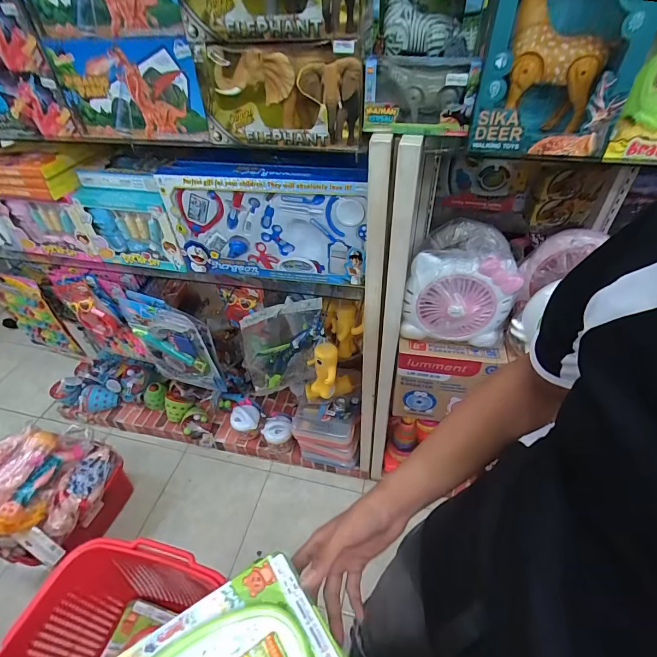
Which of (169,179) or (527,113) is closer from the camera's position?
(527,113)

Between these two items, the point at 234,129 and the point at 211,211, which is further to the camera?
the point at 211,211

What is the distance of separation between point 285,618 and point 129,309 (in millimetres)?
1065

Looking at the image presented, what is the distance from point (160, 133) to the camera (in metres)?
0.773

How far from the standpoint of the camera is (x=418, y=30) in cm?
70.9

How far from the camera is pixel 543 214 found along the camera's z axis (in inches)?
41.86

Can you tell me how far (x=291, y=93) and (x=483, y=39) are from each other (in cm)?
31.8

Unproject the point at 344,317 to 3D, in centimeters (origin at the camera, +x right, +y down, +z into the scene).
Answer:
(5.2, -3.4, 118.5)

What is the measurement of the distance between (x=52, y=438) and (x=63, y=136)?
899mm

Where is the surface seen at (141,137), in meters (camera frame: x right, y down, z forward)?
(-0.391, -0.401, 0.788)

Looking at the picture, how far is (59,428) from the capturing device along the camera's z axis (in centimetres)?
168.7

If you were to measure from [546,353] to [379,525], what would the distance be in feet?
0.863

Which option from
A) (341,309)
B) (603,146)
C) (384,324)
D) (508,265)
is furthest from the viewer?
(341,309)

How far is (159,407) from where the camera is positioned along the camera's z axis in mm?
1648

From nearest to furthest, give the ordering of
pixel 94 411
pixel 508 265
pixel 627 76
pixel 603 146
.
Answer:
pixel 627 76 → pixel 603 146 → pixel 508 265 → pixel 94 411

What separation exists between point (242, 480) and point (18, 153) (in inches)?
51.22

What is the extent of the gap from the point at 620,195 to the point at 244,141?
0.863 metres

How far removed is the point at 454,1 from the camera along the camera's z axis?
2.393 ft

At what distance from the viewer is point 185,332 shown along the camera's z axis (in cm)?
115.9

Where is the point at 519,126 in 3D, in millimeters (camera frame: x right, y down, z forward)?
(309, -328, 609)

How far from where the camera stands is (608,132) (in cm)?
59.7

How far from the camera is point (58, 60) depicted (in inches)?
28.60

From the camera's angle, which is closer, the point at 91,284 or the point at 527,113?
the point at 527,113
